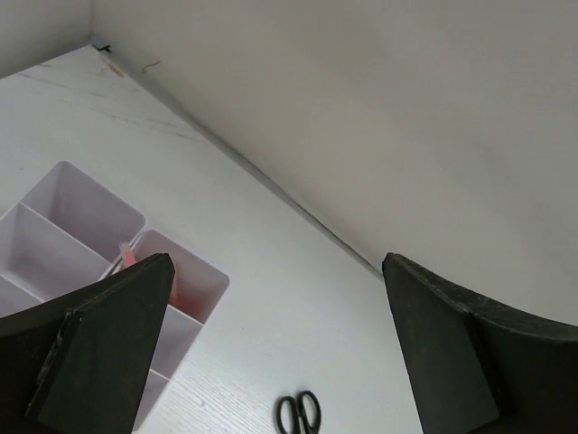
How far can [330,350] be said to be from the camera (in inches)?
20.71

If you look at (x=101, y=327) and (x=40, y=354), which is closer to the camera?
(x=40, y=354)

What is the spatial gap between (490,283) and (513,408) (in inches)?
23.60

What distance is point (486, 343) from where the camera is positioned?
7.3 cm

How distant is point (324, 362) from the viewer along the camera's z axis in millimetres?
511

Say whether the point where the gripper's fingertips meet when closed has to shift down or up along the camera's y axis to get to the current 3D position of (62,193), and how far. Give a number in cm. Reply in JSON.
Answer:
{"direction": "up", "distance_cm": 4.4}

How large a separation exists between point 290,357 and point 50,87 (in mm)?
505

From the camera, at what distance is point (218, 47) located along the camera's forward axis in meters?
0.516

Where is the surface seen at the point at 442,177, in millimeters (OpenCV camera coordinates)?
(215, -63, 502)

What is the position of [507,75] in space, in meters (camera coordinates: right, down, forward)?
(0.241, -0.163, 0.390)

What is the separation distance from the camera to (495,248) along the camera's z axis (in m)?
0.541

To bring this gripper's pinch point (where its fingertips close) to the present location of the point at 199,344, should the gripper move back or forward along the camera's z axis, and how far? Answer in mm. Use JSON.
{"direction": "forward", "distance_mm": 283}

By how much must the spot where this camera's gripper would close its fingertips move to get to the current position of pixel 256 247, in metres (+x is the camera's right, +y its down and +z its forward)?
(-0.048, 0.023, 0.397)

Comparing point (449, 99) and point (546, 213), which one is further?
point (546, 213)

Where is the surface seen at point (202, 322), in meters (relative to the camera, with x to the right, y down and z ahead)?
(-0.086, 0.097, 0.342)

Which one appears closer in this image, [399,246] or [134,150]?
[134,150]

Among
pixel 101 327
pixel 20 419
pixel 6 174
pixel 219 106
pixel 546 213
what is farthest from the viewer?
pixel 219 106

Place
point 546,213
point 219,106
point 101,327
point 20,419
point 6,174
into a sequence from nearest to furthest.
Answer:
point 20,419 < point 101,327 < point 6,174 < point 546,213 < point 219,106

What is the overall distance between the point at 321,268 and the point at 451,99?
0.317m

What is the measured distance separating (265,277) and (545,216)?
399 mm

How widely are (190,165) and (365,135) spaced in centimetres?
27.1

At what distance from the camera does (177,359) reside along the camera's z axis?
32.9cm

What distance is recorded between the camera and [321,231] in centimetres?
65.3

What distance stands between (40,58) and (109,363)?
60.4 cm

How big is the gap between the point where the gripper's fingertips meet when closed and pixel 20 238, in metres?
0.321

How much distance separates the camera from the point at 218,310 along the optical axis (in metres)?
0.466

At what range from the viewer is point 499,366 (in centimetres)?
6.8
